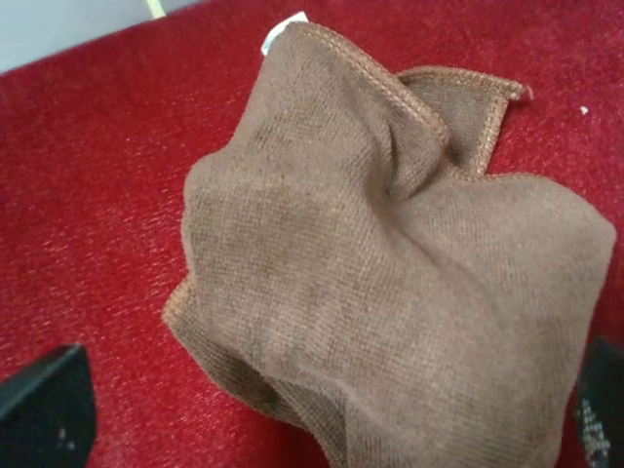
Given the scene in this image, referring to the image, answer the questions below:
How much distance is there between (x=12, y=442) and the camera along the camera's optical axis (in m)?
0.094

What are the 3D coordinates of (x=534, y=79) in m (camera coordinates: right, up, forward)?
(0.094, 0.068, 0.258)

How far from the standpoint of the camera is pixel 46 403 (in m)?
0.104

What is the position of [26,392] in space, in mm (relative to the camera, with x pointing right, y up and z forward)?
(-49, -26, 100)

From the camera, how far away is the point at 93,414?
0.404ft

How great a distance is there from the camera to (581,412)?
0.123 m

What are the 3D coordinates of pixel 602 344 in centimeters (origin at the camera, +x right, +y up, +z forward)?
(5.5, -2.1, 11.5)

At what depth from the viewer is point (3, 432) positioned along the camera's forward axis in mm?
91

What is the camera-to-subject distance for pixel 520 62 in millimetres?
261

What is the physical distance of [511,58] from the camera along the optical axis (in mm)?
262

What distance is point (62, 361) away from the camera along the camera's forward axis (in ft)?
0.365

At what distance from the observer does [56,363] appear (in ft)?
0.361
